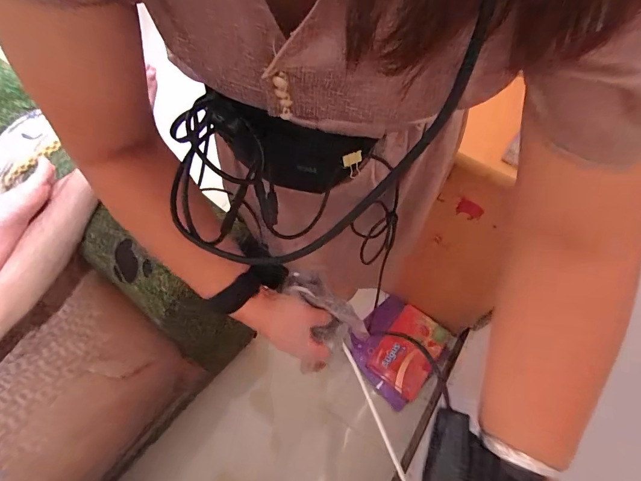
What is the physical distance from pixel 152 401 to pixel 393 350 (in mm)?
707

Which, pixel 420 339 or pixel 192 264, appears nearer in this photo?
pixel 192 264

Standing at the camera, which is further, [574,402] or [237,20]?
[574,402]

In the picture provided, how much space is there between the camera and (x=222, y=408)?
134.7cm

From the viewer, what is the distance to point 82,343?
72.3cm

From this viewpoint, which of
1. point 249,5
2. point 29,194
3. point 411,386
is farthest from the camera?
point 411,386

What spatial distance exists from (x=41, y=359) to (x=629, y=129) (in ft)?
3.226

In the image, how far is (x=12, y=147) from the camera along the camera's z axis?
741mm

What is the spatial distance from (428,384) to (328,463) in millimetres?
639

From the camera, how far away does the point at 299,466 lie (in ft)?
4.513

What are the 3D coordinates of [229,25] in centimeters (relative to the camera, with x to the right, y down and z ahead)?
(-5.9, -13.9, 22.5)

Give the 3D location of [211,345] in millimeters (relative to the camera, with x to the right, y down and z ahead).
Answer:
(-272, 260, 866)

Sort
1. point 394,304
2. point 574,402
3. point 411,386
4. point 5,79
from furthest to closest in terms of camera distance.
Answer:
point 394,304 → point 411,386 → point 5,79 → point 574,402

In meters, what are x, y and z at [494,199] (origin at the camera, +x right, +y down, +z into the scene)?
(0.371, -0.086, 0.739)

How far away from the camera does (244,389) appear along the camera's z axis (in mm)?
1448

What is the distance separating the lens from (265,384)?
1507mm

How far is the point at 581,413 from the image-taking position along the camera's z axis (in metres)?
0.263

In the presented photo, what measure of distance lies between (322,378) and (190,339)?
965 millimetres

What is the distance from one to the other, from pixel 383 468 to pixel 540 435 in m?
1.340

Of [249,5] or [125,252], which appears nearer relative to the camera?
[249,5]

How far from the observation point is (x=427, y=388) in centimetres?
106.8

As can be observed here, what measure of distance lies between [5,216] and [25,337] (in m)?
0.316

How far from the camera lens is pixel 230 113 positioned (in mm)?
370
